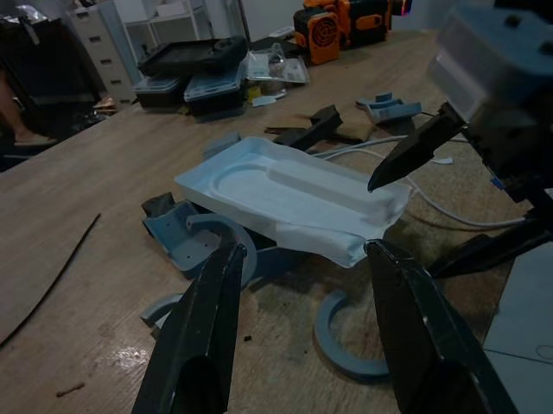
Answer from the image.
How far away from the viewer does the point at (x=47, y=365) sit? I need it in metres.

~0.254 metres

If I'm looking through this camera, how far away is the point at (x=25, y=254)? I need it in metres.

~0.369 metres

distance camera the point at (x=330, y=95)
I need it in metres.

~0.553 metres

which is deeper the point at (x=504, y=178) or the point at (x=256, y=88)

The point at (x=256, y=88)

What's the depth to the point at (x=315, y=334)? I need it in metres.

~0.223 metres

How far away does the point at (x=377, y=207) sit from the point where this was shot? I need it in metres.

~0.279 metres

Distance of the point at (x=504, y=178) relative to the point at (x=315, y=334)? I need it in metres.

~0.144 metres

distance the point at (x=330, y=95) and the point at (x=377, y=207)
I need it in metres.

~0.326 metres

